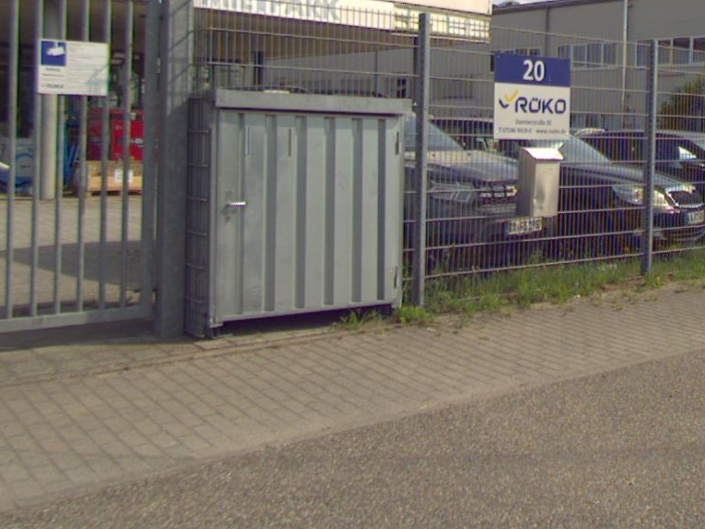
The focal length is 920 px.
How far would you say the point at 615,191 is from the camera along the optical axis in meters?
7.68

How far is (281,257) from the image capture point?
6034mm

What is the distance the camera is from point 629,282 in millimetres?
7781

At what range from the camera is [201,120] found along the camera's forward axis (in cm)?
582

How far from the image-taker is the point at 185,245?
5.99 metres

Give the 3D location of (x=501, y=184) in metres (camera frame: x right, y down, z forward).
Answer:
(1.21, -0.61, 7.33)

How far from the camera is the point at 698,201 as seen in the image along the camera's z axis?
28.6 feet

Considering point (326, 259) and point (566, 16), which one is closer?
point (326, 259)

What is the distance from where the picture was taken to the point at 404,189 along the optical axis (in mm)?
7217

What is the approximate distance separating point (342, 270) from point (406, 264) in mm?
737

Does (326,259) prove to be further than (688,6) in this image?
No

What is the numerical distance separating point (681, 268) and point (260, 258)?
4.35 meters

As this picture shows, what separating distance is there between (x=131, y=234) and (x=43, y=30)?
126cm

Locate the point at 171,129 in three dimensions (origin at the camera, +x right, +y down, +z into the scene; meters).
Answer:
(-1.08, -0.80, 5.79)

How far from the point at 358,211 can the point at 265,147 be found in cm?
80

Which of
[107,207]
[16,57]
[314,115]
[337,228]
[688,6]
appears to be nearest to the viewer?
[16,57]

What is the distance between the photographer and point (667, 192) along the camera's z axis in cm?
877

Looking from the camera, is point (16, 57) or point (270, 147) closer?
point (16, 57)

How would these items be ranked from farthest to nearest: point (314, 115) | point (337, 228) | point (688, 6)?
point (688, 6), point (314, 115), point (337, 228)

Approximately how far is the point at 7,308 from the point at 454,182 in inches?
129

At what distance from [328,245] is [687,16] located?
3361 cm

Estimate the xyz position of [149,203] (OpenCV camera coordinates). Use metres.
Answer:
(-1.22, -0.37, 5.92)

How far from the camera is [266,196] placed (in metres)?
5.93
